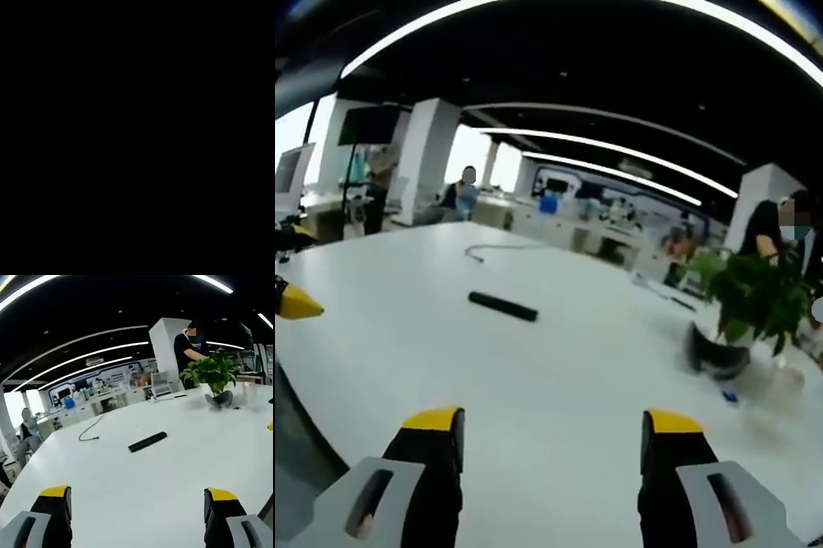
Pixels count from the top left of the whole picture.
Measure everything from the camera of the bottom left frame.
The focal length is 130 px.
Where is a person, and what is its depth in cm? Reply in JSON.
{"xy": [187, 342], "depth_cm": 123.7}
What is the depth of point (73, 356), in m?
3.88
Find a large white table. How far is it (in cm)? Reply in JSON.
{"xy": [170, 475], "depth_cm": 29.9}
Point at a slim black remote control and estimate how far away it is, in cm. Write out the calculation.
Position in the image: (148, 441)
Edge pixels: (129, 450), (166, 433)
Span in the image = √((166 − 129)² + (450 − 433)²) = 41 px
Actual span ≈ 15.2 cm
Distance from the camera = focal length × actual span ÷ span in the image = 130 × 15.2 ÷ 41 = 48.2 cm
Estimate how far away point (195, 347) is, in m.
1.25
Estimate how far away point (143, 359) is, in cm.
567.5
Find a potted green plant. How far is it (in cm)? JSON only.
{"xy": [211, 376], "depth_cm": 61.4}
